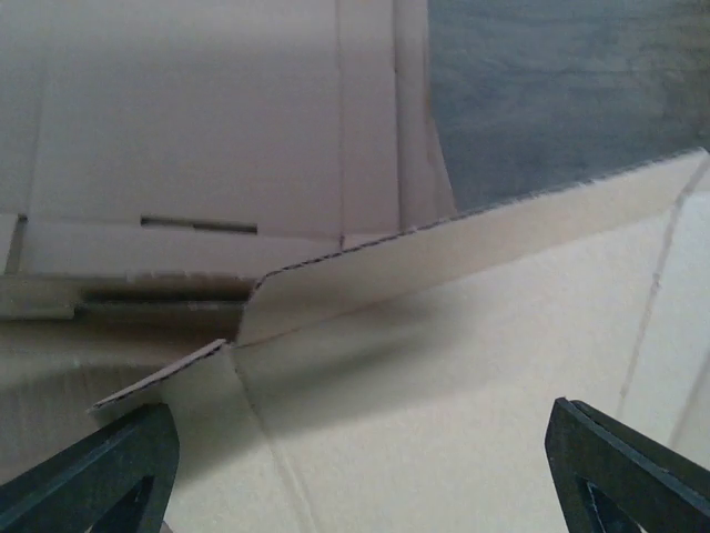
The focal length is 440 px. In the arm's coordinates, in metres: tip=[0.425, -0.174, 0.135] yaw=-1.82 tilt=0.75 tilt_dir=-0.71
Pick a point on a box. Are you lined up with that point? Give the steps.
Box: at (391, 376)
Where the gripper would land if lowered straight down: (322, 416)
Gap right in the image ≈ 0.020 m
Gap up in the image ≈ 0.010 m
Image right, in the arm's axes = (cos(yaw), sin(yaw)) = (cos(-1.82), sin(-1.82)) = (-0.247, -0.969)
Image up, in the arm's axes = (-sin(yaw), cos(yaw)) = (0.969, -0.247)
Move = gap right × image right + gap up × image up = 0.020 × (-0.247, -0.969) + 0.010 × (0.969, -0.247) = (0.005, -0.022) m
Target = tip + move = (0.425, -0.174) + (0.005, -0.022) = (0.430, -0.196) m
Distance to move = √(0.005² + (-0.022)²) = 0.023 m
Lined up (within 0.02 m)? 0.023 ≥ 0.02, so no
